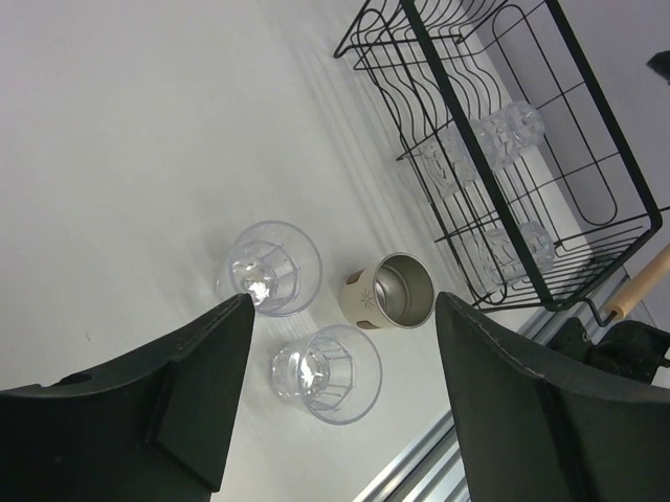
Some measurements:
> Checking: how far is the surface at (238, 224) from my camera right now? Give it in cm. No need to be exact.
Depth: 43 cm.
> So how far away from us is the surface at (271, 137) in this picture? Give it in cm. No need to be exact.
It's about 48 cm away.
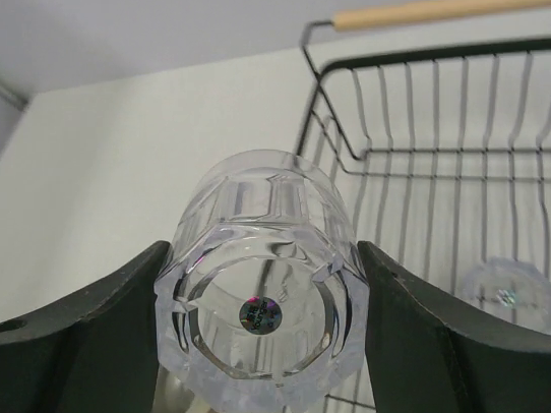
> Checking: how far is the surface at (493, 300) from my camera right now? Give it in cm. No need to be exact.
Depth: 38 cm.
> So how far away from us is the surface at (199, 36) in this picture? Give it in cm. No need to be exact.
It's about 68 cm away.
